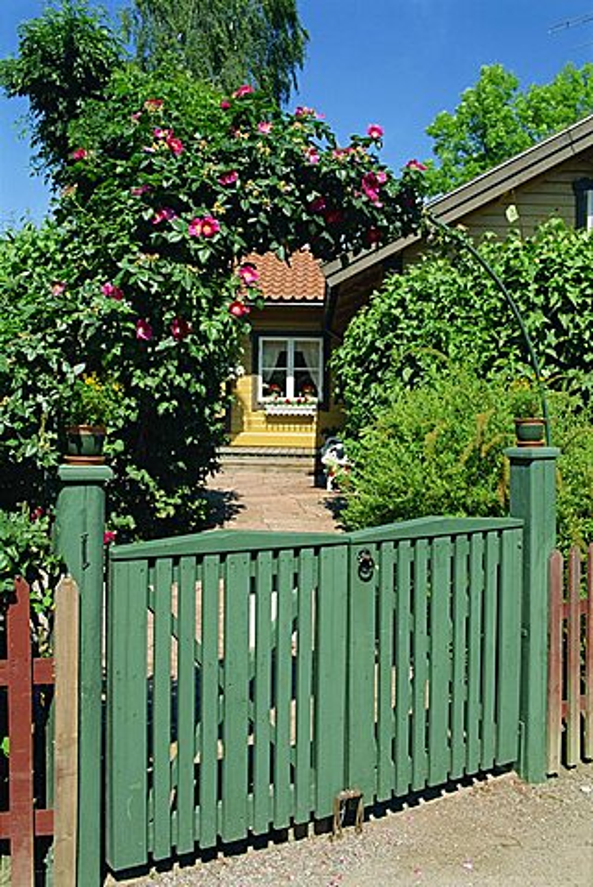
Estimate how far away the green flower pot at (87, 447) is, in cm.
308.8
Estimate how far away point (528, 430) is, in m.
4.078
